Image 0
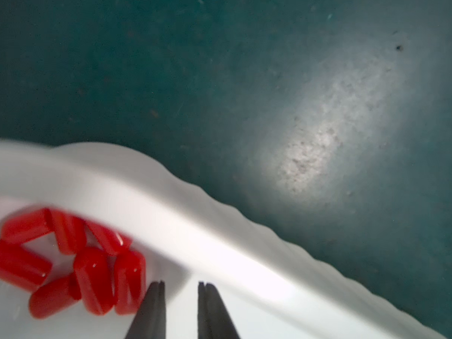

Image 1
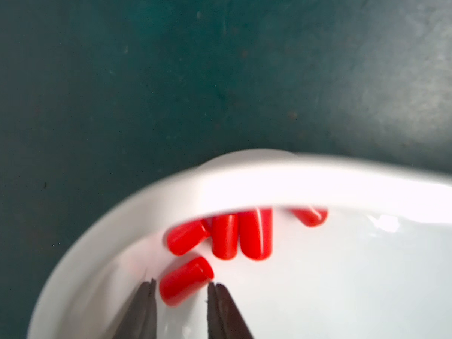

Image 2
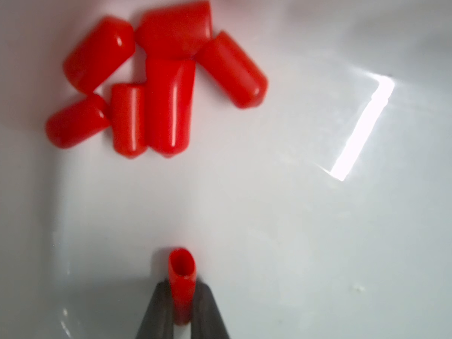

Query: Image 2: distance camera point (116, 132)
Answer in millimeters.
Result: Around 68 mm.
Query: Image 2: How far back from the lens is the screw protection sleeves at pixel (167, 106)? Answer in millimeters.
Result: 65 mm, roughly.
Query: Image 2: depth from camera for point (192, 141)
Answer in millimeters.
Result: 73 mm, roughly.
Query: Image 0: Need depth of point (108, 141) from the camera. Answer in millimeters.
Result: Estimated at 86 mm.
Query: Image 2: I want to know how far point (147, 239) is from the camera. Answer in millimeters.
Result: The camera is 85 mm from point (147, 239).
